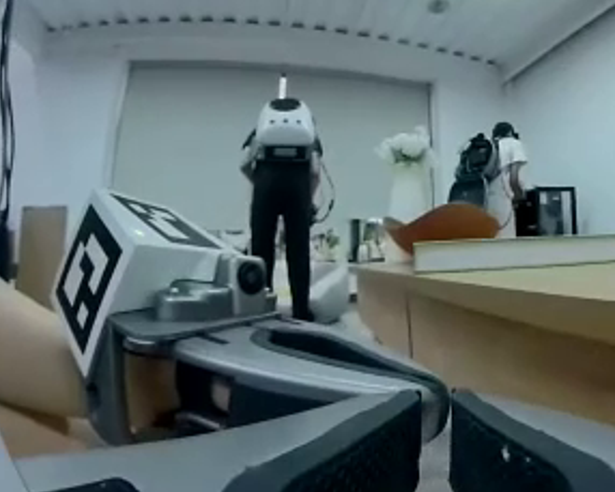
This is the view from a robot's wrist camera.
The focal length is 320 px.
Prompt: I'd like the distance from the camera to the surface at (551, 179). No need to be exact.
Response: 2.6 meters

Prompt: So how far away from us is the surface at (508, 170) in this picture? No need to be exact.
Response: 1.9 meters

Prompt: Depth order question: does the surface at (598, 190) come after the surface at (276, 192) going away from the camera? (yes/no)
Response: Yes

